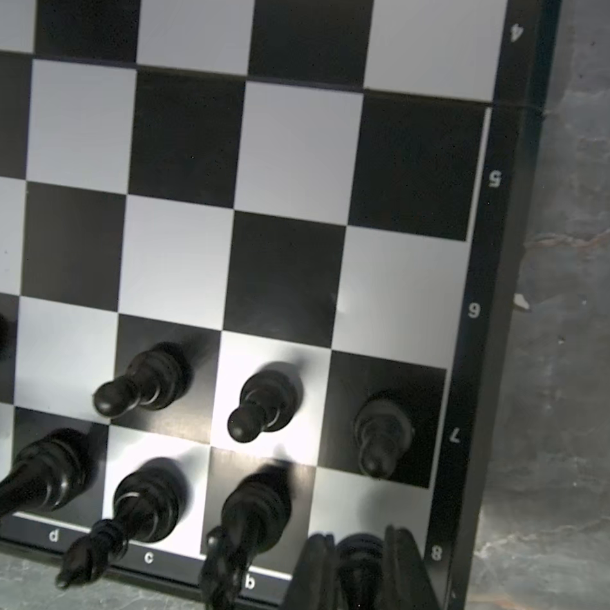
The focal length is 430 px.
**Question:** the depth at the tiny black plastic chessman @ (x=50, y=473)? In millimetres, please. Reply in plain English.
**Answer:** The tiny black plastic chessman @ (x=50, y=473) is at a depth of 121 millimetres.

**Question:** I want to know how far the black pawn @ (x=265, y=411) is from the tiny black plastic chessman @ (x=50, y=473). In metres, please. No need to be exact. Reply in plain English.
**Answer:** The distance from the black pawn @ (x=265, y=411) to the tiny black plastic chessman @ (x=50, y=473) is 0.07 metres.

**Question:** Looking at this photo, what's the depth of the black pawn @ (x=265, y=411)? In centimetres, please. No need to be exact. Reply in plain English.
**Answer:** In camera coordinates, the black pawn @ (x=265, y=411) has a depth of 11 centimetres.

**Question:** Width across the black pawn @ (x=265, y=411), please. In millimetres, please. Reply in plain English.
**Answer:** The width of the black pawn @ (x=265, y=411) is 14 millimetres.

